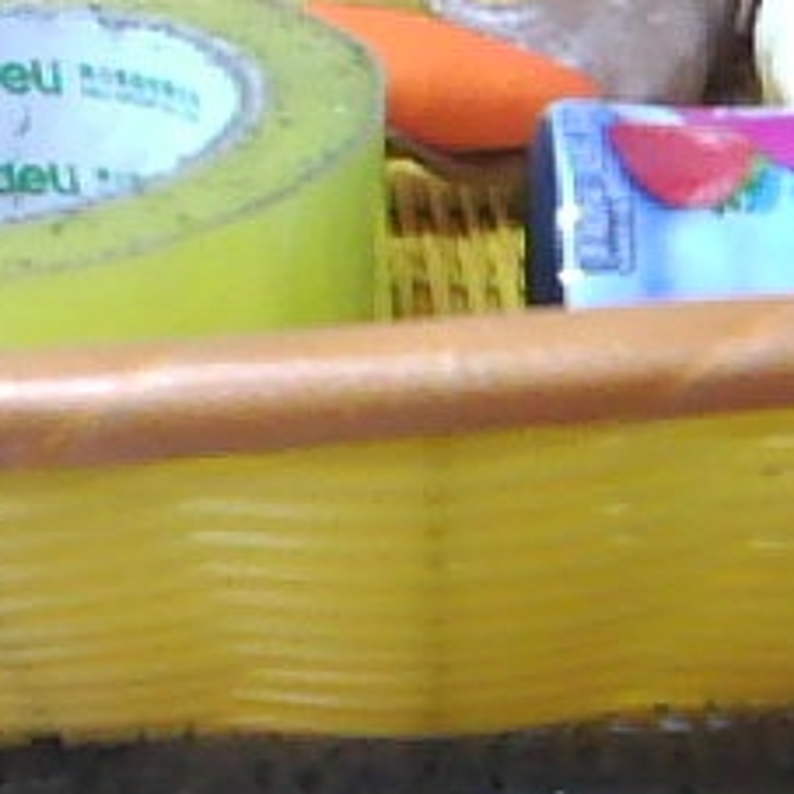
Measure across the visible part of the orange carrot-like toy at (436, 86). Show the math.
Actual size ≈ 2.1 cm
Endpoints: (417, 144), (458, 25)
Size in pixels = √((458 - 417)² + (144 - 25)²) = 126 px
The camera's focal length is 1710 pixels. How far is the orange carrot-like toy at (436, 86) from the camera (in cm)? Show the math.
Depth = focal length · actual size / size in pixels = 1710 · 2.1 / 126 = 28.5 cm
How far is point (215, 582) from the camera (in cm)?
15.4
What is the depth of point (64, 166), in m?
0.253
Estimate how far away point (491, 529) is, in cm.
14.9
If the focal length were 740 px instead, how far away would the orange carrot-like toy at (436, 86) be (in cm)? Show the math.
Depth = focal length · actual size / size in pixels = 740 · 2.1 / 126 = 12.3 cm
